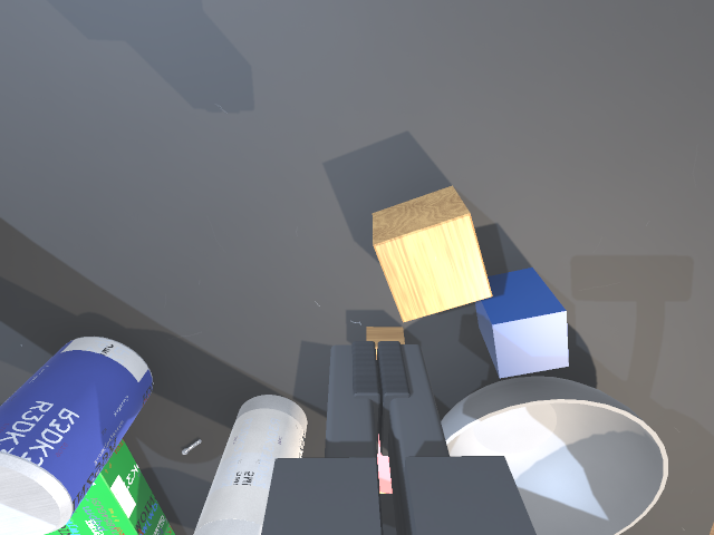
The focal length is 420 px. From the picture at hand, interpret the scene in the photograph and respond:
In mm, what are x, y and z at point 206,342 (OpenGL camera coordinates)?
(-114, -57, -319)

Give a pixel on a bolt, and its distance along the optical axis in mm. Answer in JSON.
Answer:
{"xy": [191, 447], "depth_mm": 366}

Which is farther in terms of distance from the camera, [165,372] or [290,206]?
[165,372]

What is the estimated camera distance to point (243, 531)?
0.800 feet

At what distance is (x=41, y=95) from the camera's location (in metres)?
0.24

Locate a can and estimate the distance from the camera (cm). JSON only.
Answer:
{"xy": [66, 430], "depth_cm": 24.9}

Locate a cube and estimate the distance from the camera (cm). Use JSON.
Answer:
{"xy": [430, 254], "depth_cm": 22.3}

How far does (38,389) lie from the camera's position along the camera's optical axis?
263 millimetres

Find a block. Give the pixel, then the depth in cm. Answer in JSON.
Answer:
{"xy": [523, 324], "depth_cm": 23.9}

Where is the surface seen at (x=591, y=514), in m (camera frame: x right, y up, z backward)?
(0.185, -0.194, -0.329)

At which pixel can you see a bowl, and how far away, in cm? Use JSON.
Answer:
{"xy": [565, 451], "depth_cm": 34.8}

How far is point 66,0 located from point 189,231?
136 millimetres

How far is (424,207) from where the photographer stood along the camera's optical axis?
0.24 m

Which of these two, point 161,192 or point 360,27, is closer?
point 360,27

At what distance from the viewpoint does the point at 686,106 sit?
0.773 ft

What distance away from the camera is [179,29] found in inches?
8.86

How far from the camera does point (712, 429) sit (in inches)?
13.59

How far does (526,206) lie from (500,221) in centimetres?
1.8

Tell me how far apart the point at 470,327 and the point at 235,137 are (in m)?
0.20

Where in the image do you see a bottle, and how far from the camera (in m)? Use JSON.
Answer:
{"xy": [251, 465], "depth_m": 0.282}

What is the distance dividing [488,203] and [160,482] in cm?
38.3

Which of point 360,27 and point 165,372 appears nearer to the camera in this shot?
point 360,27

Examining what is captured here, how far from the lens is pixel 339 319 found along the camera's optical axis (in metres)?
0.31
